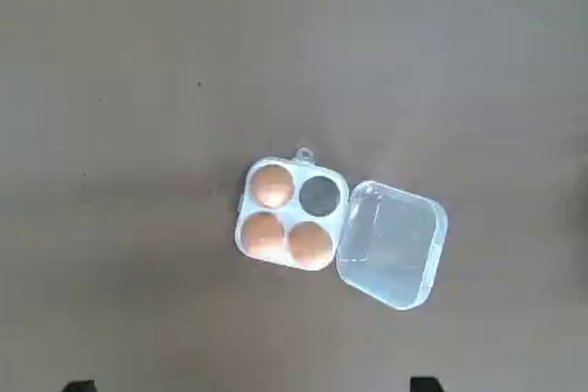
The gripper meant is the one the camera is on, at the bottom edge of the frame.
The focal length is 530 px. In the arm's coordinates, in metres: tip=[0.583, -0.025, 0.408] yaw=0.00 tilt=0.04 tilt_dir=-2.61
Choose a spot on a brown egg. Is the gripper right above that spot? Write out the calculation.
Brown egg: at (272, 186)
Going straight down, the gripper lands at: (294, 200)
Offset right in the image ≈ -0.020 m
Offset up in the image ≈ 0.015 m
Image right, in the arm's axes = (cos(yaw), sin(yaw)) = (cos(0.00), sin(0.00)) = (1.000, 0.000)
Image up, in the arm's axes = (-sin(yaw), cos(yaw)) = (0.000, 1.000)
Move = offset right × image right + offset up × image up = -0.020 × (1.000, 0.000) + 0.015 × (0.000, 1.000) = (-0.020, 0.015) m
New position = tip + move = (0.583, -0.025) + (-0.020, 0.015) = (0.563, -0.010) m
Distance to move = √((-0.020)² + 0.015²) = 0.025 m
Lined up (within 0.02 m)? 0.025 ≥ 0.02, so no
